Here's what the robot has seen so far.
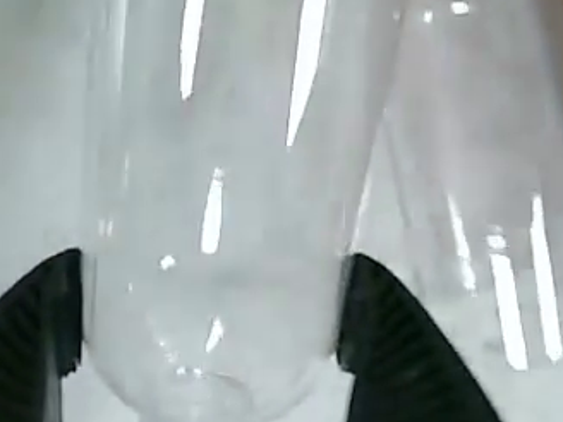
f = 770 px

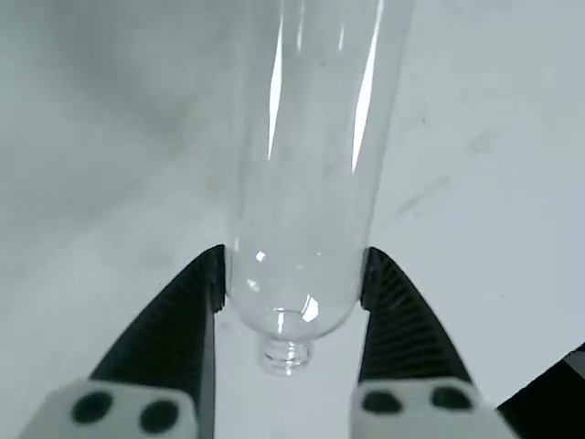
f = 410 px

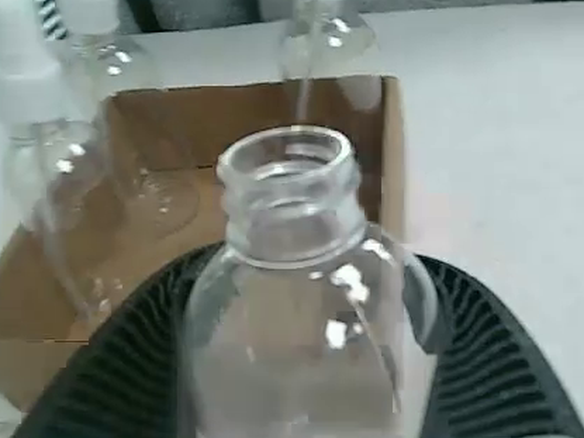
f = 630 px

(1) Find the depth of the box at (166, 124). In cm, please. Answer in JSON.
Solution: {"answer_cm": 35.1}
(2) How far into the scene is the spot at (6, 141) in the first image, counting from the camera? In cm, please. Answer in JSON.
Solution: {"answer_cm": 18.7}
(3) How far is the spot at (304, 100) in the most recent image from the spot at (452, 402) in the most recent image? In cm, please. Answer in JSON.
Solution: {"answer_cm": 22.4}
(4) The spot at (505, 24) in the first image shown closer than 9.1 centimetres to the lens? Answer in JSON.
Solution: {"answer": false}
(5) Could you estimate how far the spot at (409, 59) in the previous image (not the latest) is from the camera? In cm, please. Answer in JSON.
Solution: {"answer_cm": 17.4}
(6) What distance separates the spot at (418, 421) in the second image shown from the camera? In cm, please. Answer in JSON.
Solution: {"answer_cm": 7.8}
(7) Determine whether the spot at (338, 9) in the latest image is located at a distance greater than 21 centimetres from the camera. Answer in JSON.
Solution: {"answer": true}
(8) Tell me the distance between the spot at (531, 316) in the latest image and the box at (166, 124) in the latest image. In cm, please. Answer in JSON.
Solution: {"answer_cm": 21.2}
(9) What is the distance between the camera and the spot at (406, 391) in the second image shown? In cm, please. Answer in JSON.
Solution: {"answer_cm": 8.4}
